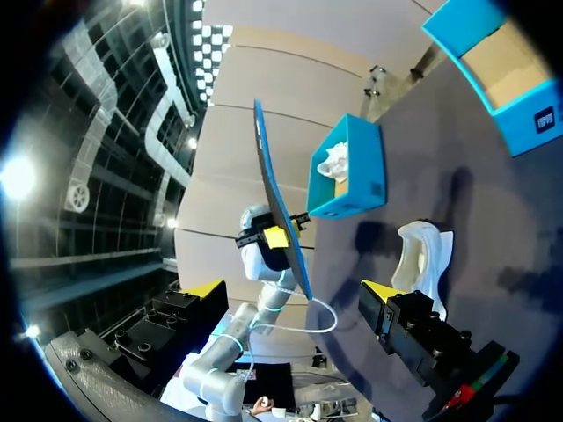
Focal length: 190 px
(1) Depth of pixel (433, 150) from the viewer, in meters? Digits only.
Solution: 0.341
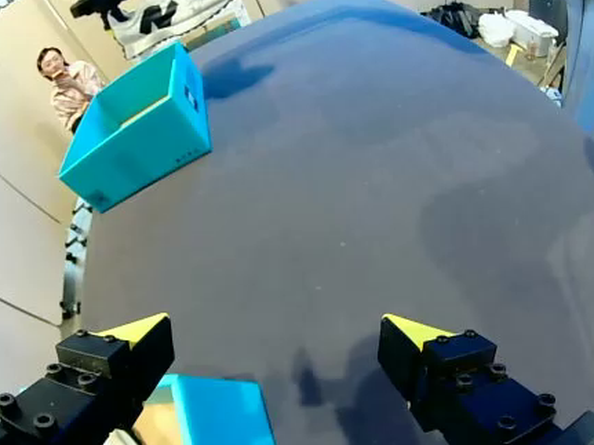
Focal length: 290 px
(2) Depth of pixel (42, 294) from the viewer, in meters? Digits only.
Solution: 1.255
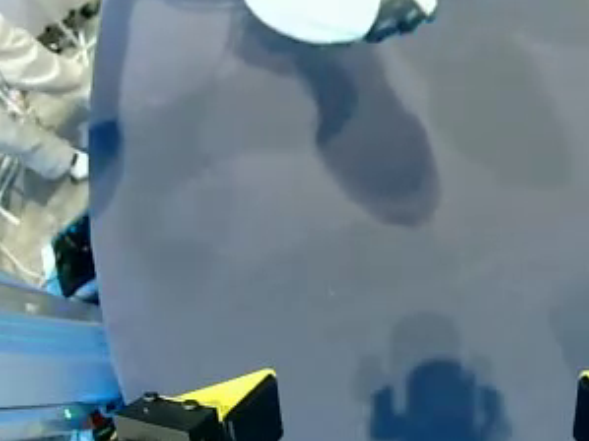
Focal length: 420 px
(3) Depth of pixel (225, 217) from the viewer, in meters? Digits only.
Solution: 0.483
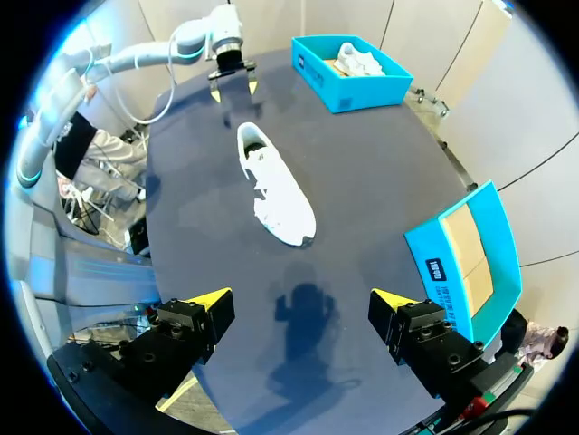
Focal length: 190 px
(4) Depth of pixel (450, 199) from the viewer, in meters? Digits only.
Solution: 0.454
